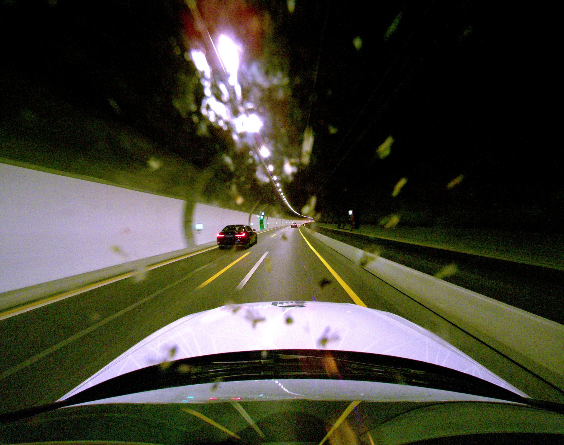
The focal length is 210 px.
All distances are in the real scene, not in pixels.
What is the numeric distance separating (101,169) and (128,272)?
12.1ft

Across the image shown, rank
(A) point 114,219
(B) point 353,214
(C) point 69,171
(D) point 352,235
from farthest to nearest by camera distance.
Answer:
(B) point 353,214 → (D) point 352,235 → (A) point 114,219 → (C) point 69,171

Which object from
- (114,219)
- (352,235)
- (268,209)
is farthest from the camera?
(268,209)

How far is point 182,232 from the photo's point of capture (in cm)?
1348

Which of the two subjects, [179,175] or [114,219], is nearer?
[114,219]

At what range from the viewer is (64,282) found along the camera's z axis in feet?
18.0

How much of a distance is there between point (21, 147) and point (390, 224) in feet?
76.2

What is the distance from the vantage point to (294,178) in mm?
31667

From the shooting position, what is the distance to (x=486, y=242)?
1043 centimetres

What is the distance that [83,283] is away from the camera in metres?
5.29

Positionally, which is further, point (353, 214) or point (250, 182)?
point (353, 214)

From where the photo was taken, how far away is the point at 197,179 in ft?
44.6

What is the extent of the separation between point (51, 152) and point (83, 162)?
0.85 meters

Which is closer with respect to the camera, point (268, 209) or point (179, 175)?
point (179, 175)

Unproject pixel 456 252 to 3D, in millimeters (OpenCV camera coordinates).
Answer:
(8046, 1437, 9953)

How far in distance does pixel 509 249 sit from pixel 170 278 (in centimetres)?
1344

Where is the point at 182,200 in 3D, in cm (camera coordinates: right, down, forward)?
(-645, -130, 1311)

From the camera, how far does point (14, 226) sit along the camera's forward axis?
5287mm

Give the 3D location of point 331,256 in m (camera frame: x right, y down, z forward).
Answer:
(2.04, 1.55, 9.41)

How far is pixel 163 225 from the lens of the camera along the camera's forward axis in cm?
1152

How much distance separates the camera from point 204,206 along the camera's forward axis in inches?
645

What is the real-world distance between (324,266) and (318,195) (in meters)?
39.7

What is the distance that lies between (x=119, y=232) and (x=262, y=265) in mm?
6110
